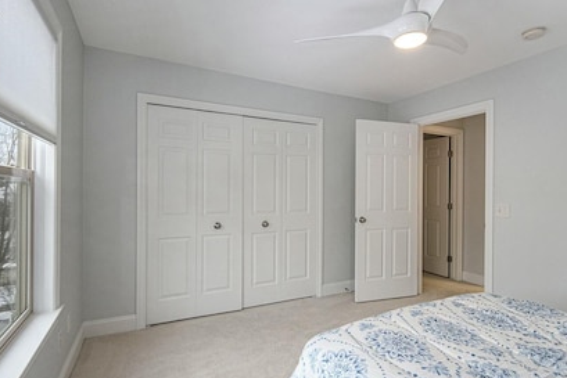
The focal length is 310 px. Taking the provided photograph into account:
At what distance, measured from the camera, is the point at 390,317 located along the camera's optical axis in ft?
4.91

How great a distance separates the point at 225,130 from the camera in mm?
3070

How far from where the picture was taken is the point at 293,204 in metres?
3.41

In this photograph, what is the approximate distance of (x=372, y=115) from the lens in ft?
12.8

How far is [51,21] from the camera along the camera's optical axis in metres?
1.59

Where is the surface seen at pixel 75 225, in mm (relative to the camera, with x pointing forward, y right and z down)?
(2253, -1486, 262)

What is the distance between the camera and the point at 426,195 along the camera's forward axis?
4.84 metres

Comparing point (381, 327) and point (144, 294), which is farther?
point (144, 294)

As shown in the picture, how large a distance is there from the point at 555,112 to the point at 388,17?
1637 millimetres

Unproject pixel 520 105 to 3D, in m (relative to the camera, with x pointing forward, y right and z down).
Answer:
(2.66, 2.09, -0.73)

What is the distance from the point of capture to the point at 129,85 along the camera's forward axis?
8.90 feet

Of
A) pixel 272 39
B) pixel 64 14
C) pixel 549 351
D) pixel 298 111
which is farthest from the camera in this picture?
pixel 298 111

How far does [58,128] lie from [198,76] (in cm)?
147

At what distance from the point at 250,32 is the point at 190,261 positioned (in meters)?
2.04

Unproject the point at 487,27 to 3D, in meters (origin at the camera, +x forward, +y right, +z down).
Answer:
(2.16, 1.45, -1.15)

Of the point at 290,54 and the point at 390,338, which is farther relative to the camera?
the point at 290,54

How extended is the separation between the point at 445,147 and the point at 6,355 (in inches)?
197

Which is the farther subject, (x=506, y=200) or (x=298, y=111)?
(x=298, y=111)

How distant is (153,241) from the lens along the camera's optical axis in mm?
2773

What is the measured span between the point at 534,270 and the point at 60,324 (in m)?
3.48

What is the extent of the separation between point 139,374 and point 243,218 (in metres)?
1.55

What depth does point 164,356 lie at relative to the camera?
2.25 meters

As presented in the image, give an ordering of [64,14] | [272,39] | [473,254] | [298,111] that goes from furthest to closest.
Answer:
1. [473,254]
2. [298,111]
3. [272,39]
4. [64,14]
